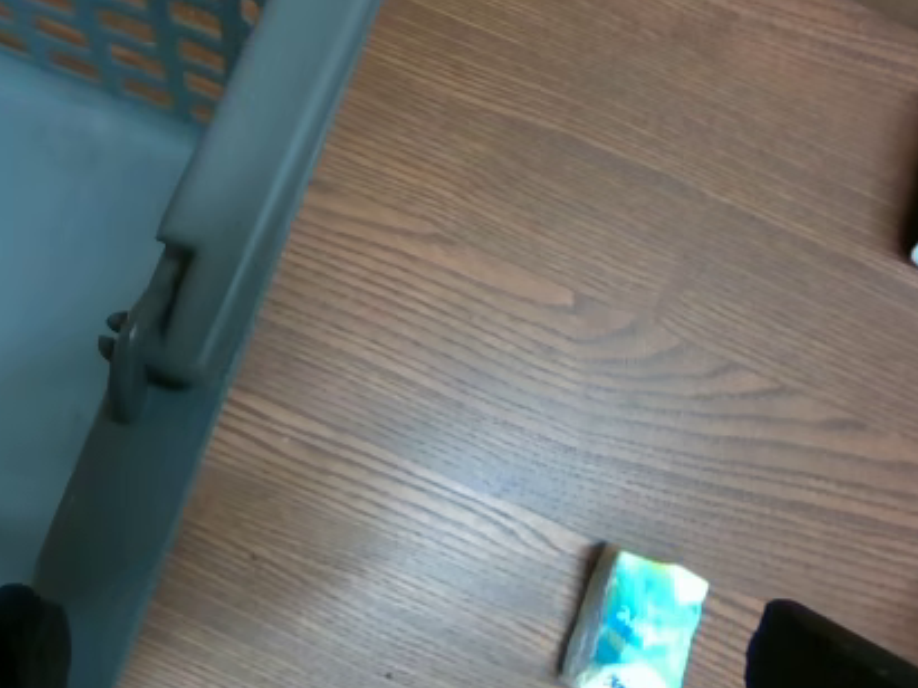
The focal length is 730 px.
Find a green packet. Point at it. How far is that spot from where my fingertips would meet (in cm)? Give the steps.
Where the fingertips would meet: pixel (392, 632), depth ≈ 9.5 cm
Green packet: pixel (637, 619), depth ≈ 35.2 cm
Forward = object depth − fingertip depth = 35.2 − 9.5 = 25.7 cm
Right of the fingertips ≈ 11.6 cm
Down from the fingertips ≈ 8.5 cm
Distance = √(forward² + right² + down²) = √(25.7² + 11.6² + 8.5²) = 29.4 cm
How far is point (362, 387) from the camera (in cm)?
38.5
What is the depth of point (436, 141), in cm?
40.9
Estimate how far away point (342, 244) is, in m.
0.395
